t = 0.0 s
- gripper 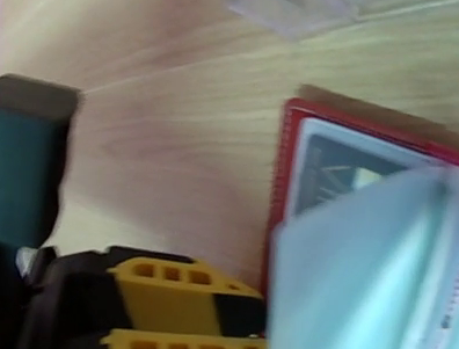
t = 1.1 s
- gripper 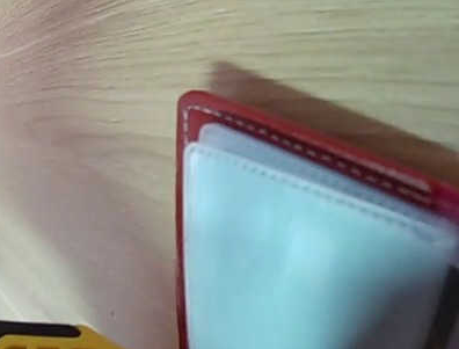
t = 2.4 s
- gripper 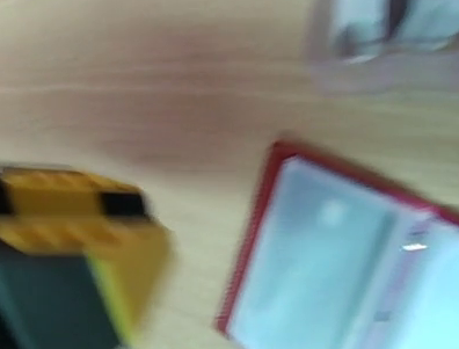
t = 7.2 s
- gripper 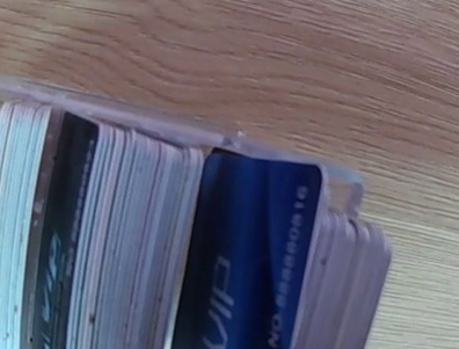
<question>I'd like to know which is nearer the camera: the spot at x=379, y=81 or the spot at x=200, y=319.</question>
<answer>The spot at x=200, y=319.</answer>
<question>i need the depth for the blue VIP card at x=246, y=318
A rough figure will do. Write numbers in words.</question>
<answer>Three inches.</answer>
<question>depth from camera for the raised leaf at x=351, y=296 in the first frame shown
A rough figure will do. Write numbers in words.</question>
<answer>Six inches.</answer>
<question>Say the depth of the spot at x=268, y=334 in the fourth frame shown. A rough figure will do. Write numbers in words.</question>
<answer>Three inches.</answer>
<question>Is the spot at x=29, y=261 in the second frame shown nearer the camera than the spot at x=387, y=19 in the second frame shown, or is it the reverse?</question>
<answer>The spot at x=387, y=19 in the second frame shown.</answer>
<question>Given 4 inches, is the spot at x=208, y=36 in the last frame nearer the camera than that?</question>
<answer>Nope.</answer>
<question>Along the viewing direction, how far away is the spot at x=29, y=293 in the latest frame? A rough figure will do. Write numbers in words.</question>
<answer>Four inches.</answer>
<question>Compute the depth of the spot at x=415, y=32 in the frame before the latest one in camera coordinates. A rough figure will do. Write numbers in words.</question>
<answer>Six inches.</answer>
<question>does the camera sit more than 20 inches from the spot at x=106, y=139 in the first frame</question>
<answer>Nope.</answer>
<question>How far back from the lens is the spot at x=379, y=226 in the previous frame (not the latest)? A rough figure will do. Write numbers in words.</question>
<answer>Eight inches.</answer>
